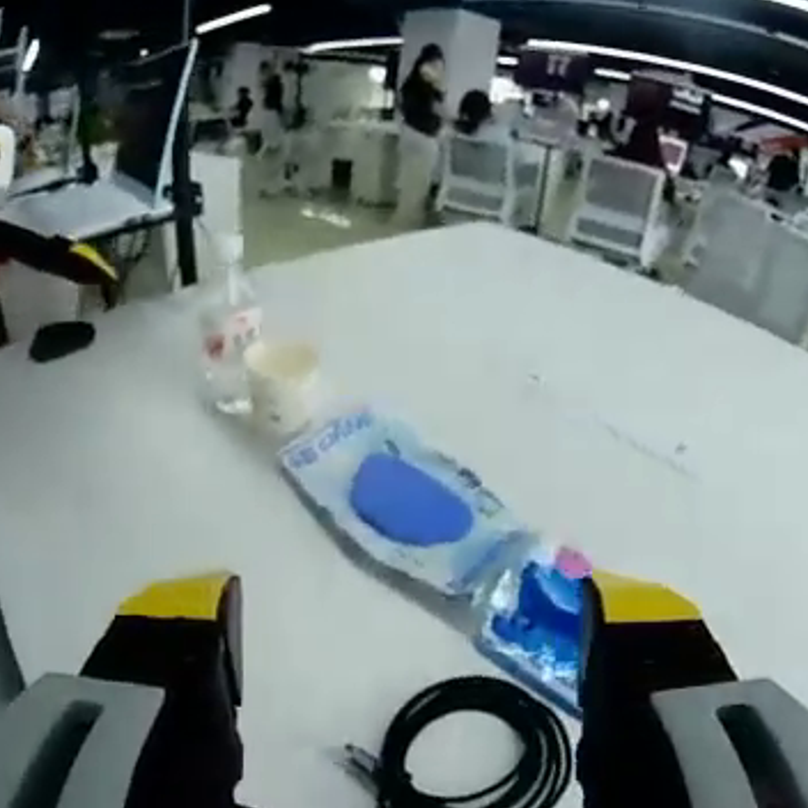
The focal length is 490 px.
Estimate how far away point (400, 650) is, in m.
0.28
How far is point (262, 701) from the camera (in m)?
0.23
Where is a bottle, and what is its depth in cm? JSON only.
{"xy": [230, 308], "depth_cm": 41.6}
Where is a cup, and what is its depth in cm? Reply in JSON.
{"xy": [283, 370], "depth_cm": 42.2}
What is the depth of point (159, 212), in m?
0.60
